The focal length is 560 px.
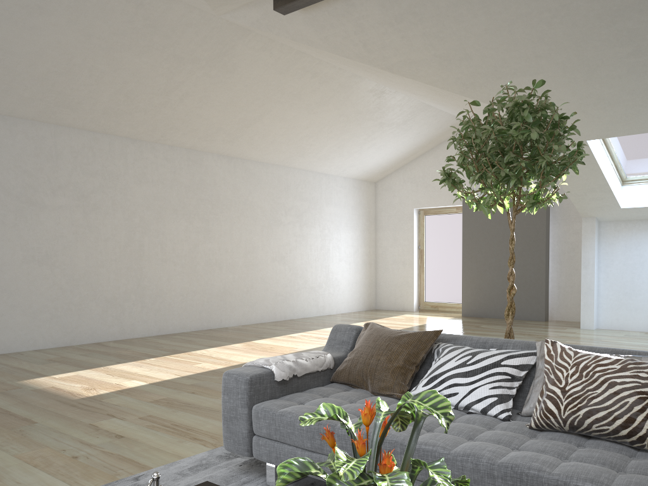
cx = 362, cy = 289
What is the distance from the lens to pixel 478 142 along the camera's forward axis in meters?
2.95

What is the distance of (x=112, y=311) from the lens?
7.60m

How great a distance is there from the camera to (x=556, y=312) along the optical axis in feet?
32.7

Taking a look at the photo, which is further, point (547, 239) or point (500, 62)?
point (547, 239)

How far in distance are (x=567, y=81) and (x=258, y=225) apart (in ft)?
18.3

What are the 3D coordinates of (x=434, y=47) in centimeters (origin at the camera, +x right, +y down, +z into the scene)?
(73, -247, 571)

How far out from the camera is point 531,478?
178 cm

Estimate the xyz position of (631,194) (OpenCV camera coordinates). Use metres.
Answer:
(3.83, -1.35, 7.99)

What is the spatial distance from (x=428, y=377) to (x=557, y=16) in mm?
3962

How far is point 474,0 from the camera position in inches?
197

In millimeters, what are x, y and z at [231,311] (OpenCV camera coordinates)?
(-2149, 352, 9215)

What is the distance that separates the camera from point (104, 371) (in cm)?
547

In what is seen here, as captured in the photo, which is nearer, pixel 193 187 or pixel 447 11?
pixel 447 11

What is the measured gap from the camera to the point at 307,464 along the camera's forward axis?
1074mm

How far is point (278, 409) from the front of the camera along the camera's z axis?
8.28ft

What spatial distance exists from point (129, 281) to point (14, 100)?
2.58 m

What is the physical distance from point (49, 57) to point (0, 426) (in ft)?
13.4

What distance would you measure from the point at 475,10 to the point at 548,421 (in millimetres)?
4288

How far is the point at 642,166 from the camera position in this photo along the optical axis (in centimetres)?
764

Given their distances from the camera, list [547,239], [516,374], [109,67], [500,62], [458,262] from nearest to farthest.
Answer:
[516,374]
[500,62]
[109,67]
[547,239]
[458,262]

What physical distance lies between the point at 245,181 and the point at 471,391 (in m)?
7.68

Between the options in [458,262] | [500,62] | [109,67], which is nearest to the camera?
[500,62]

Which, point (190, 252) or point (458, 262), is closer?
point (190, 252)
